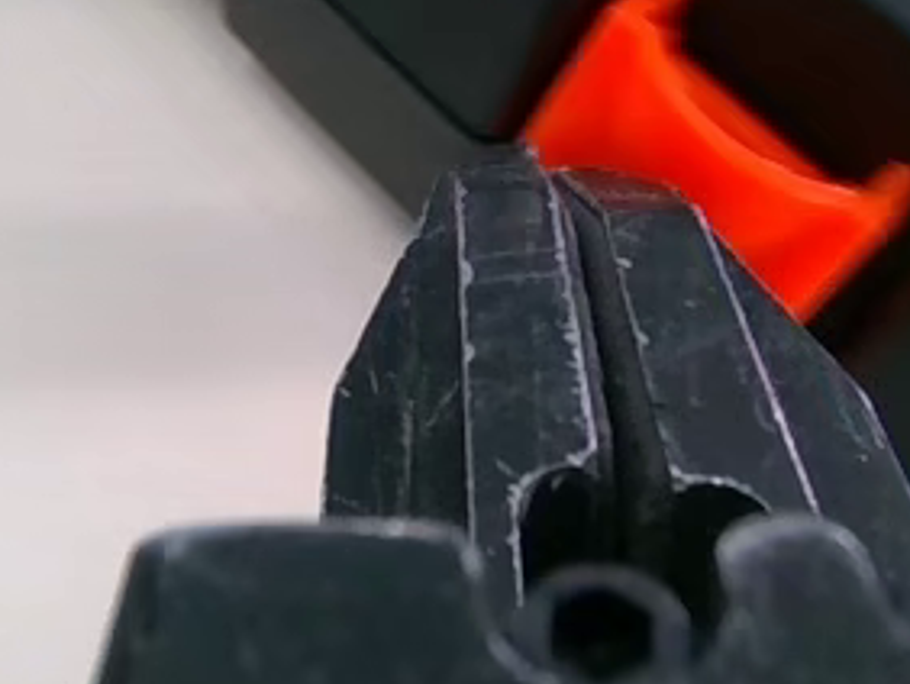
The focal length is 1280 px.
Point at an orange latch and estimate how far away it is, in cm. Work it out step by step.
Location: (717, 150)
Edge pixels: (578, 42), (857, 271)
Size in pixels = √((857 − 578)² + (271 − 42)²) = 361 px
True size ≈ 3.0 cm
Depth = focal length × true size ÷ size in pixels = 1280 × 3.0 ÷ 361 = 10.6 cm
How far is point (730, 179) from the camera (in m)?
0.10
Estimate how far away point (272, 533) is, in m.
0.06
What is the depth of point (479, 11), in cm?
11.7
